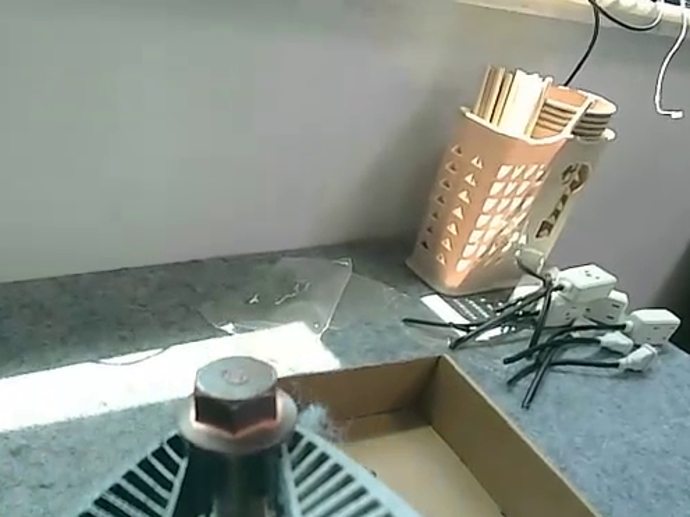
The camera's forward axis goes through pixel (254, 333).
(1) With the camera at the origin and axes x right, y down, z forward, what are the coordinates of the bolt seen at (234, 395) in cm?
Solution: (-0.4, 1.1, 11.4)
